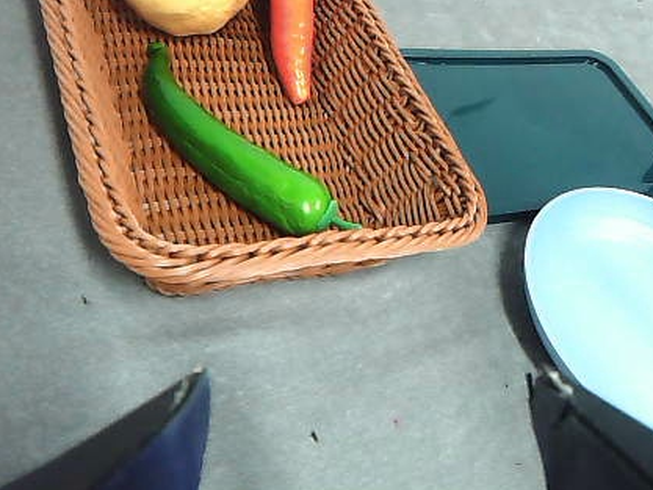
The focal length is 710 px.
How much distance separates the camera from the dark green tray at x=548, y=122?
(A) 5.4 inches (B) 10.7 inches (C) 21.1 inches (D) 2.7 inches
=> (C) 21.1 inches
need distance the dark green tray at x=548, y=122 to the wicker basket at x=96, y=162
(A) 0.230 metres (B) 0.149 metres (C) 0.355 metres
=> (C) 0.355 metres
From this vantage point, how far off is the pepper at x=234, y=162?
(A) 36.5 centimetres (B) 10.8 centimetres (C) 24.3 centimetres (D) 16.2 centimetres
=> (A) 36.5 centimetres
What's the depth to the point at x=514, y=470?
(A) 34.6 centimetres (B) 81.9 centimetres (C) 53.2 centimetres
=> (A) 34.6 centimetres
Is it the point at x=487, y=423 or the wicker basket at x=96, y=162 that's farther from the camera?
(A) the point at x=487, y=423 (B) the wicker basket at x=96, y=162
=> (A) the point at x=487, y=423
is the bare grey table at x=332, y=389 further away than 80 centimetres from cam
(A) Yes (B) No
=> (B) No
